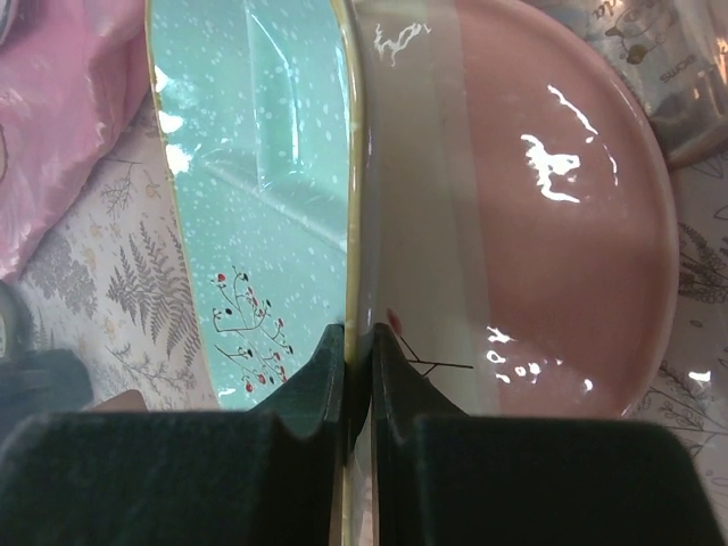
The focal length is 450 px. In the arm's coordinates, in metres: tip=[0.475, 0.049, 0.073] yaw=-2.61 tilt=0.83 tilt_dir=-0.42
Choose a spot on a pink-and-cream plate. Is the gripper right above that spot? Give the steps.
Pink-and-cream plate: pixel (535, 226)
Where the gripper would land: (427, 298)
Offset right in the picture ≈ 0.042 m
Offset up in the picture ≈ 0.033 m
Picture right, in the arm's axes = (cos(yaw), sin(yaw)) = (cos(-2.61), sin(-2.61)) = (-0.862, -0.507)
Picture up, in the arm's axes = (-sin(yaw), cos(yaw)) = (0.507, -0.862)
Move = offset right × picture right + offset up × picture up = 0.042 × (-0.862, -0.507) + 0.033 × (0.507, -0.862) = (-0.019, -0.050) m
New position = tip + move = (0.475, 0.049) + (-0.019, -0.050) = (0.456, -0.001) m
Length of the move = √((-0.019)² + (-0.050)²) = 0.053 m
Lined up (within 0.02 m)? 0.053 ≥ 0.02, so no
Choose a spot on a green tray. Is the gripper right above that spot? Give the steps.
Green tray: pixel (262, 171)
Where the gripper would land: (427, 298)
Offset right in the picture ≈ -0.051 m
Offset up in the picture ≈ 0.053 m
Picture right, in the arm's axes = (cos(yaw), sin(yaw)) = (cos(-2.61), sin(-2.61)) = (-0.862, -0.507)
Picture up, in the arm's axes = (-sin(yaw), cos(yaw)) = (0.507, -0.862)
Move = offset right × picture right + offset up × picture up = -0.051 × (-0.862, -0.507) + 0.053 × (0.507, -0.862) = (0.071, -0.020) m
New position = tip + move = (0.475, 0.049) + (0.071, -0.020) = (0.546, 0.029) m
Length of the move = √(0.071² + (-0.020)²) = 0.074 m
Lined up (within 0.02 m)? 0.074 ≥ 0.02, so no
